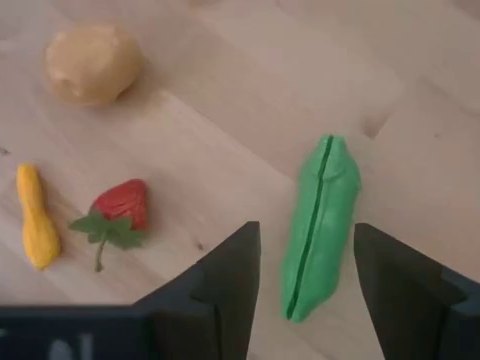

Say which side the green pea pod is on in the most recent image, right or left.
right
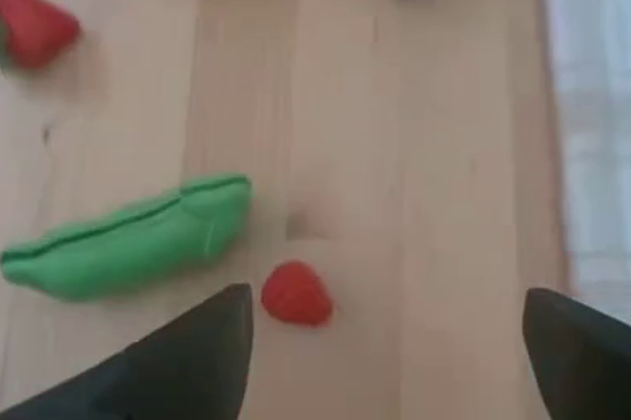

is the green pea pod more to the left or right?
left
